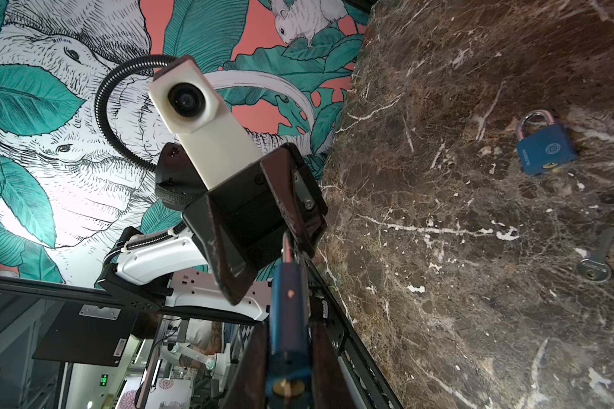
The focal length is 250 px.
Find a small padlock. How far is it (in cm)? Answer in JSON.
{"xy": [545, 150], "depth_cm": 24.1}
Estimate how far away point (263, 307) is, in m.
0.497
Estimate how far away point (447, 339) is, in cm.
30.0
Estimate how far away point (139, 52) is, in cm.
66.4
